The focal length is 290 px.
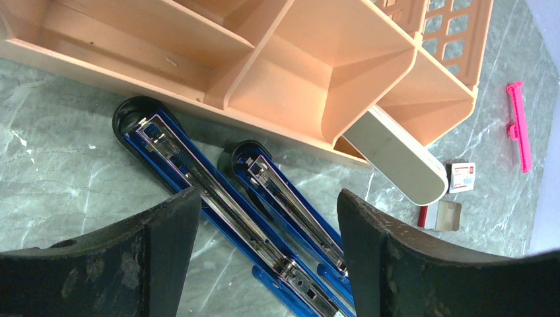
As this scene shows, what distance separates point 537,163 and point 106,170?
0.790m

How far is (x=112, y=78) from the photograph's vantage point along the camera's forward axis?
11.8 centimetres

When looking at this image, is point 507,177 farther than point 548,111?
No

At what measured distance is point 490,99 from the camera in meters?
0.437

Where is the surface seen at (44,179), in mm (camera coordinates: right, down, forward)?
(-114, 10, 137)

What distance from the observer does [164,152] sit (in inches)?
6.00

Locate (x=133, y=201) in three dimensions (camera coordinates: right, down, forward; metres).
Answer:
(-0.082, 0.023, 0.160)

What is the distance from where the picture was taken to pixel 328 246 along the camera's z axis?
224 millimetres

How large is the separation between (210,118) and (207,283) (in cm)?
10.9

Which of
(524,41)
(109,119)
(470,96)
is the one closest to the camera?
(109,119)

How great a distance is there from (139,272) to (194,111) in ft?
0.312

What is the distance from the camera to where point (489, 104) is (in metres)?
0.434

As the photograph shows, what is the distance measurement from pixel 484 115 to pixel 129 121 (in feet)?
1.576

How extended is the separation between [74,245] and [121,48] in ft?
0.348

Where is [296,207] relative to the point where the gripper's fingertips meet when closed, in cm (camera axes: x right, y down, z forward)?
(1.8, 1.5, 4.9)

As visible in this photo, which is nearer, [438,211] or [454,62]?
[454,62]

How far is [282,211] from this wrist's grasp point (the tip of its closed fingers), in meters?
0.050

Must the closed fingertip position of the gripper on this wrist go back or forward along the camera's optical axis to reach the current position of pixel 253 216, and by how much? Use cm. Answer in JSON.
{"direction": "forward", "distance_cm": 3.6}

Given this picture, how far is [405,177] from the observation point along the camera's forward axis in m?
0.197

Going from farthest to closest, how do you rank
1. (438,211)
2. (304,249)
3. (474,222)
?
(474,222)
(438,211)
(304,249)

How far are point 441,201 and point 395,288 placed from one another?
33.7 cm

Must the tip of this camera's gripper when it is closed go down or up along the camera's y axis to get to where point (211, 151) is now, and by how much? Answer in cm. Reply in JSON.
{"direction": "up", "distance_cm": 2.3}

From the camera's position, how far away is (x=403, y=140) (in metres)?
0.192

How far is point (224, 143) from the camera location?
7.40 inches

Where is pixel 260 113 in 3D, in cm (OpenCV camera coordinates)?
(-1.1, -2.8, 17.1)

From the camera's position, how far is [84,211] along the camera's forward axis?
5.79 inches
